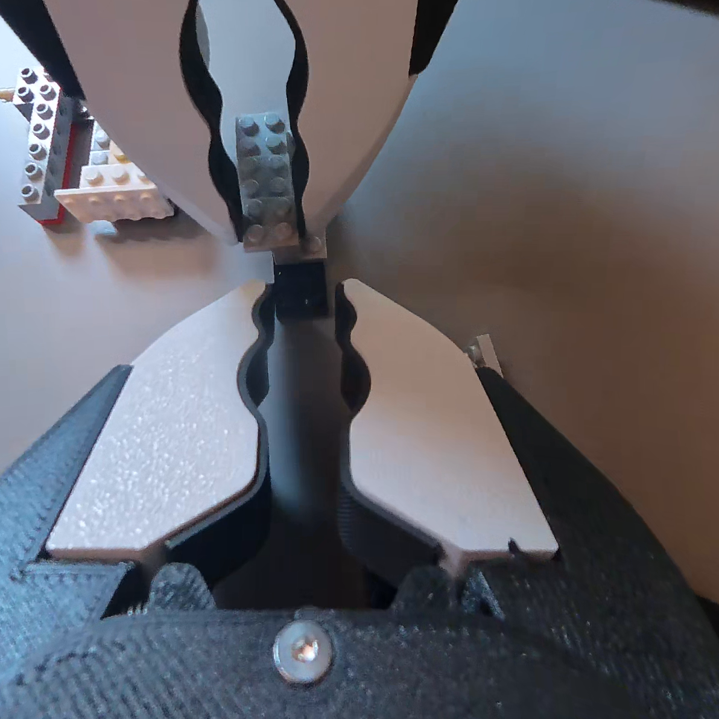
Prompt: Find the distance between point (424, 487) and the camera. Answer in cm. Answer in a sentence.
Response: Point (424, 487) is at a depth of 7.5 cm.

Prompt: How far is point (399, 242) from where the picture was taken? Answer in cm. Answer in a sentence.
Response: Seen from the camera, point (399, 242) lies at a depth of 15.5 cm.

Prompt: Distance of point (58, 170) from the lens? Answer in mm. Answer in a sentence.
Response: Point (58, 170) lies at roughly 148 mm from the camera.

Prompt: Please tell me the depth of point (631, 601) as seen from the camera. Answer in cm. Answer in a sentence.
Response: Point (631, 601) has a depth from the camera of 6.5 cm.

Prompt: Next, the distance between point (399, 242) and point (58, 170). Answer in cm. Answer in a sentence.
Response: Between point (399, 242) and point (58, 170), the distance is 11.7 cm.

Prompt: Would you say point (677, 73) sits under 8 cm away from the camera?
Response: No

